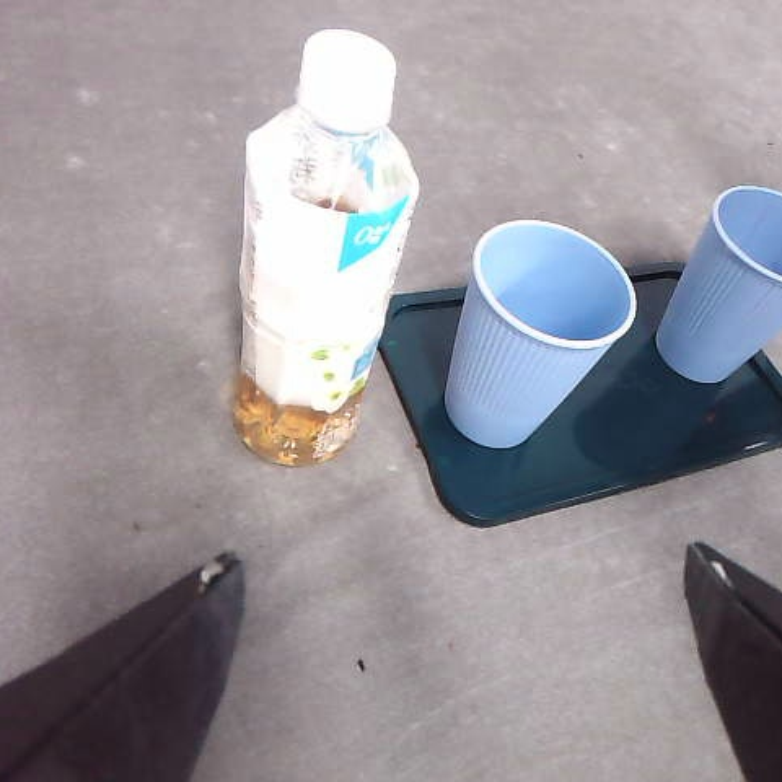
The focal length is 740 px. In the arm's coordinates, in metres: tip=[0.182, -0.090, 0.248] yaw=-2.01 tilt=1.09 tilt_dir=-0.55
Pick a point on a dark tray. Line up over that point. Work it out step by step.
Dark tray: pixel (637, 424)
Going straight down, the gripper lands: below the image
Gap right in the image ≈ 0.154 m
Gap up in the image ≈ 0.228 m
Image right, in the arm's axes = (cos(yaw), sin(yaw)) = (cos(-2.01), sin(-2.01)) = (-0.425, -0.905)
Image up, in the arm's axes = (-sin(yaw), cos(yaw)) = (0.905, -0.425)
Move = gap right * image right + gap up * image up = 0.154 * (-0.425, -0.905) + 0.228 * (0.905, -0.425) = (0.141, -0.236) m
New position = tip + move = (0.182, -0.090) + (0.141, -0.236) = (0.323, -0.326) m
Distance to move = sqrt(0.141^2 + (-0.236)^2) = 0.275 m
Lined up to begin with (within 0.02 m)? 0.275 >= 0.02, so no
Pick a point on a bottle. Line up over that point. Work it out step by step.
Bottle: pixel (329, 175)
Going straight down, the gripper lands: below the image
Gap right in the image ≈ -0.040 m
Gap up in the image ≈ 0.163 m
Image right, in the arm's axes = (cos(yaw), sin(yaw)) = (cos(-2.01), sin(-2.01)) = (-0.425, -0.905)
Image up, in the arm's axes = (-sin(yaw), cos(yaw)) = (0.905, -0.425)
Move = gap right * image right + gap up * image up = -0.040 * (-0.425, -0.905) + 0.163 * (0.905, -0.425) = (0.165, -0.033) m
New position = tip + move = (0.182, -0.090) + (0.165, -0.033) = (0.347, -0.123) m
Distance to move = sqrt(0.165^2 + (-0.033)^2) = 0.168 m
Lined up to begin with (within 0.02 m)? 0.168 >= 0.02, so no
